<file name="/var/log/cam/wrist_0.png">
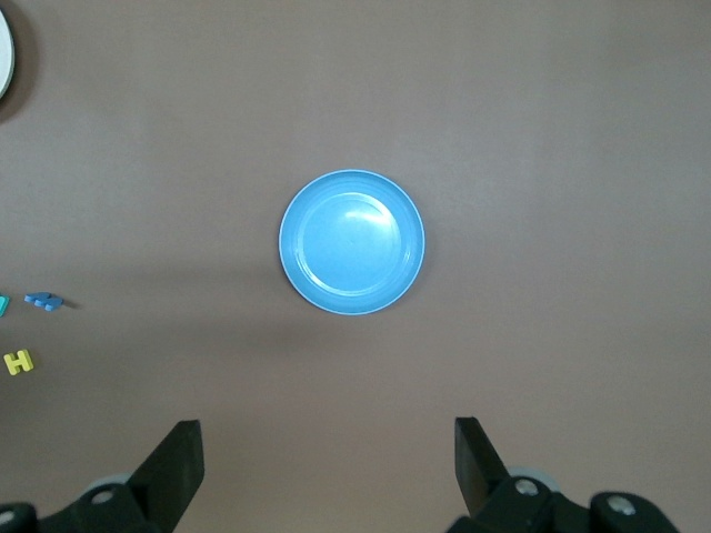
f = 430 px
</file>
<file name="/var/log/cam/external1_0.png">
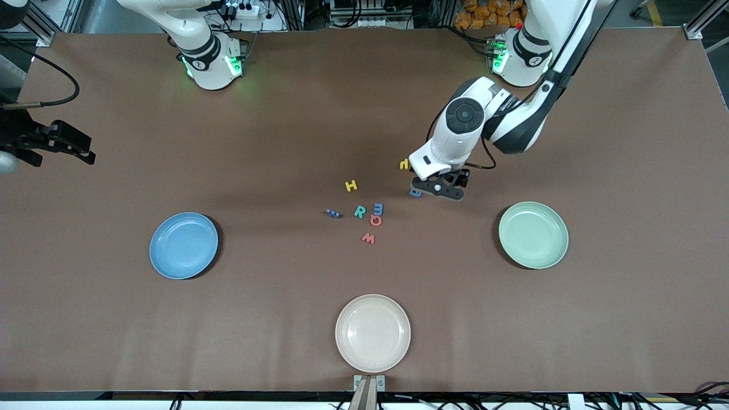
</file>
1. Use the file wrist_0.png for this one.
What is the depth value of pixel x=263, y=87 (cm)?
approx. 58.2 centimetres
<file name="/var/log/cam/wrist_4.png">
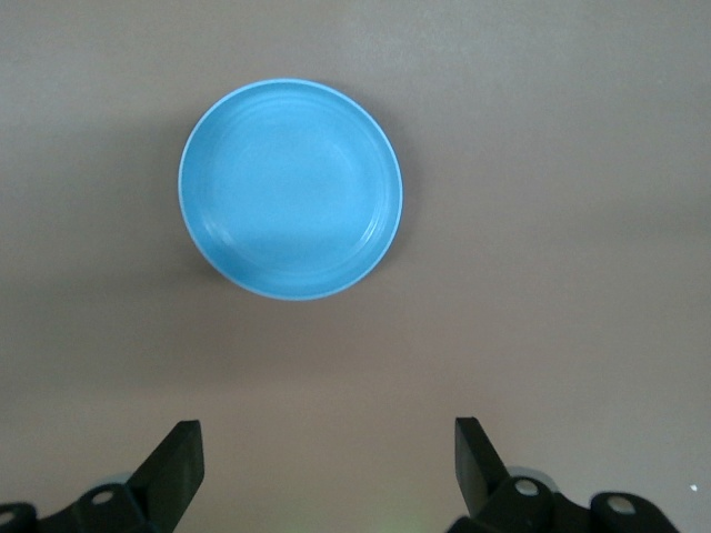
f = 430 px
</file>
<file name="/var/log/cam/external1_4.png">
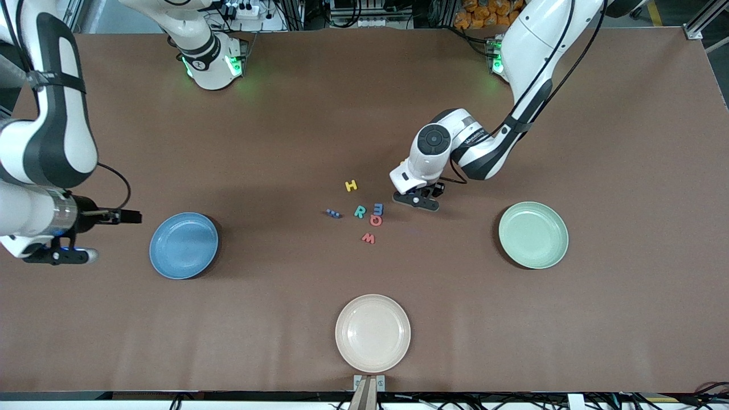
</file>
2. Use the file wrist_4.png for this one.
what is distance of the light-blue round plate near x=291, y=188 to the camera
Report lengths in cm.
approx. 39.5 centimetres
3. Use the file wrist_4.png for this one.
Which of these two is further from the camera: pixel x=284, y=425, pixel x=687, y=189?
pixel x=284, y=425
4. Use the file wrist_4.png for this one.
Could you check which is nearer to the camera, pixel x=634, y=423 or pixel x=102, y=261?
pixel x=102, y=261
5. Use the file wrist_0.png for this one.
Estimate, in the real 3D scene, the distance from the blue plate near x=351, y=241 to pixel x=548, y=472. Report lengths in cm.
approx. 45.8 centimetres
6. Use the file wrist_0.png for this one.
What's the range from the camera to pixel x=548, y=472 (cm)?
approx. 64.4 centimetres
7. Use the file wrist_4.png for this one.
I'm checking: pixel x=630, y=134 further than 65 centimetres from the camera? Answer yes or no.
no
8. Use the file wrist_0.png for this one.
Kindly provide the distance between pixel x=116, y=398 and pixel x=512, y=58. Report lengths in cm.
approx. 74.2 centimetres
